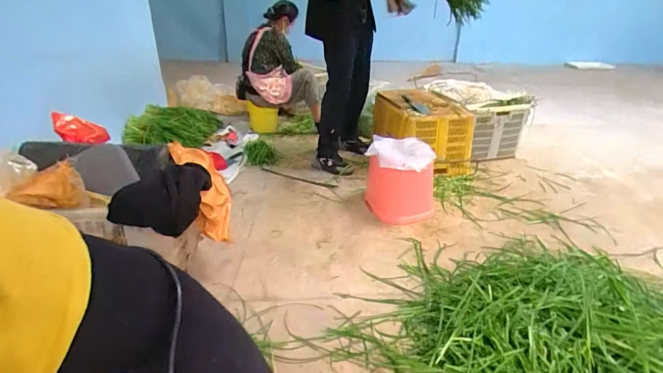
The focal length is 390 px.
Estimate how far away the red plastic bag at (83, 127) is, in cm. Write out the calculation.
Edge pixels: (52, 124), (110, 138)
Real size ≈ 22.7 cm
Apparent size = √((110 - 52)² + (138 - 124)²) = 60 px
Distance from the camera = focal length · real size / apparent size = 390 · 22.7 / 60 = 147.6 cm
